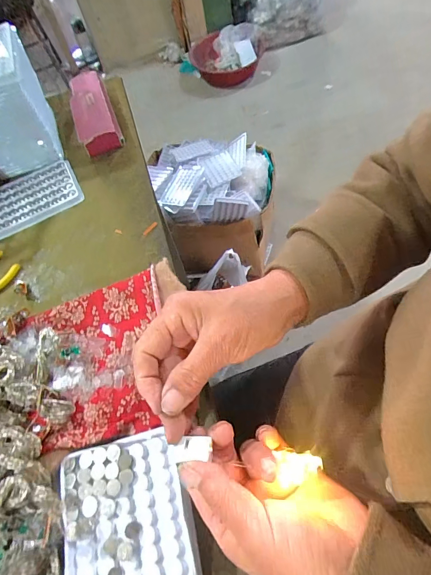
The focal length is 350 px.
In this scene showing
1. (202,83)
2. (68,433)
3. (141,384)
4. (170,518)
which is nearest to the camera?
(141,384)

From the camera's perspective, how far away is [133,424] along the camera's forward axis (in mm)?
303

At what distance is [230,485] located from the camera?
8.29 inches

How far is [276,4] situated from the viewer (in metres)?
1.622

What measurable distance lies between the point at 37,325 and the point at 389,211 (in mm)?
353

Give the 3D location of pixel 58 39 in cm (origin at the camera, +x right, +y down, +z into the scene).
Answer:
(-74.6, -118.0, 168.6)

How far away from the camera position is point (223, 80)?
5.380ft

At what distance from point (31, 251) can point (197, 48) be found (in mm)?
1800

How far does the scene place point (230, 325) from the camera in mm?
239

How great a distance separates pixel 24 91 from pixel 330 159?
135.0 cm

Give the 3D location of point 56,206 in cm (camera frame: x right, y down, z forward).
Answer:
(-21.1, -10.7, 46.8)

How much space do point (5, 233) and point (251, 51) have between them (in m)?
1.693

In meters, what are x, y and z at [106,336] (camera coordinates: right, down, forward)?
(-0.109, 0.049, 0.356)

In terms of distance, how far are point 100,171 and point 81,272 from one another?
0.543ft

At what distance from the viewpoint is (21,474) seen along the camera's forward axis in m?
0.268

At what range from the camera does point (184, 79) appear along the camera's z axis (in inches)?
74.12

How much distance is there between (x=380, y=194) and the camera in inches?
12.03

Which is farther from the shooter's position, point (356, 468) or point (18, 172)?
point (18, 172)

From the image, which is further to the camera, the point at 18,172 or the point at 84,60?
the point at 84,60

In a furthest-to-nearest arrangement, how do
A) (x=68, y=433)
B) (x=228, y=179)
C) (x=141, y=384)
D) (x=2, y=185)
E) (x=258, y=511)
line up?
1. (x=228, y=179)
2. (x=2, y=185)
3. (x=68, y=433)
4. (x=141, y=384)
5. (x=258, y=511)

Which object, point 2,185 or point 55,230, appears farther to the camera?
point 2,185

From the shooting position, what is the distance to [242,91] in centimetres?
168.1

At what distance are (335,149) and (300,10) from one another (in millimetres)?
732
